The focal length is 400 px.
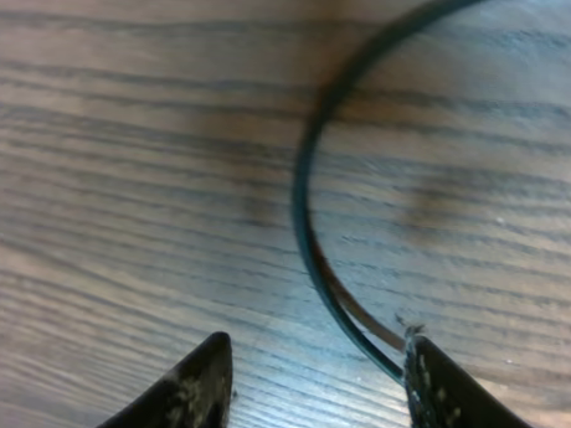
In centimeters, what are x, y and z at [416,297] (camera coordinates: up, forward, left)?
(-2.5, 11.8, -3.9)

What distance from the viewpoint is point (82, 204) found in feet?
0.412

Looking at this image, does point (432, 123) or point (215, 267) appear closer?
point (432, 123)

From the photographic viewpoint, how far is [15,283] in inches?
5.66

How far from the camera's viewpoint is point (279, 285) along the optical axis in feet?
0.410

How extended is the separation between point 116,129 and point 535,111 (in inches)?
4.24

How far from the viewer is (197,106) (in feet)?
0.348

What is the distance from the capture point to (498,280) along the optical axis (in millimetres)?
110

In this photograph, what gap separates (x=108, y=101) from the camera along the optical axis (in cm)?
11.0

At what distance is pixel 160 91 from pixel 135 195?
0.032 m

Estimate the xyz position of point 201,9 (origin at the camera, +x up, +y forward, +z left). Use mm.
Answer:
(48, 96, 19)

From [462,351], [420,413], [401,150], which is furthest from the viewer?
[462,351]

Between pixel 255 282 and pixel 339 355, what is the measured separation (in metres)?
0.038

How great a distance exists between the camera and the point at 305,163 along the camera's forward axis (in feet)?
0.350

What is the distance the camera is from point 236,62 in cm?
10.0

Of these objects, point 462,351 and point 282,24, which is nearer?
point 282,24

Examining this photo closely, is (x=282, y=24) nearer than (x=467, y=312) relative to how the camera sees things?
Yes

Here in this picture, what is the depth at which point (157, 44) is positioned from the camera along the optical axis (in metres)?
0.102

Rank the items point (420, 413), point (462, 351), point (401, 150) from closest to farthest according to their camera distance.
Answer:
point (420, 413) < point (401, 150) < point (462, 351)

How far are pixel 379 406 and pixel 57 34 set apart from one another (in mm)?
148

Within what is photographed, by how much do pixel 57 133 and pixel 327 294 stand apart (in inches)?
3.51

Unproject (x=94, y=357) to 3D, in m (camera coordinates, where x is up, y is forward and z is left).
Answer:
(-0.052, 0.153, 0.069)
